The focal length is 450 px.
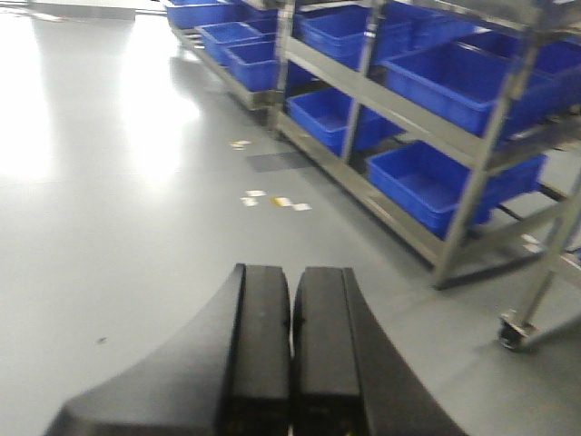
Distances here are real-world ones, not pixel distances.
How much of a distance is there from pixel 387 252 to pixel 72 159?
4.695 ft

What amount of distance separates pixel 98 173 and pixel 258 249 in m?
0.806

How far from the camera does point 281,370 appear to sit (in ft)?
0.272

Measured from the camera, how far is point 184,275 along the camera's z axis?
1.499 metres

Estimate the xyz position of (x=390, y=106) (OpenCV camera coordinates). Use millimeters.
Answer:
(406, -330, 1668)

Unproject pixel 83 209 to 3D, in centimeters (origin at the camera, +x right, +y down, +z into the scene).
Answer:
(-76.0, 5.1, 174.8)

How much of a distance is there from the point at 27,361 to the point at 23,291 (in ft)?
0.848

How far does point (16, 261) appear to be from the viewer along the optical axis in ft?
4.812

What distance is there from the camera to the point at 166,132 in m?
2.408

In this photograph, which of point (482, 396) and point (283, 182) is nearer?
point (482, 396)

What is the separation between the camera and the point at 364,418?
6.8 centimetres

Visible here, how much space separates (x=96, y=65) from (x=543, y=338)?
9.713ft

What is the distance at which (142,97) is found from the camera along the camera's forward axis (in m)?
2.761

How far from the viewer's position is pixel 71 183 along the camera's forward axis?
1.864 metres

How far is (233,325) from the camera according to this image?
0.293ft

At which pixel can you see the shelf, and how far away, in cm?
(427, 119), 150.5 cm

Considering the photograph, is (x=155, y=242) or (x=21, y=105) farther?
(x=21, y=105)
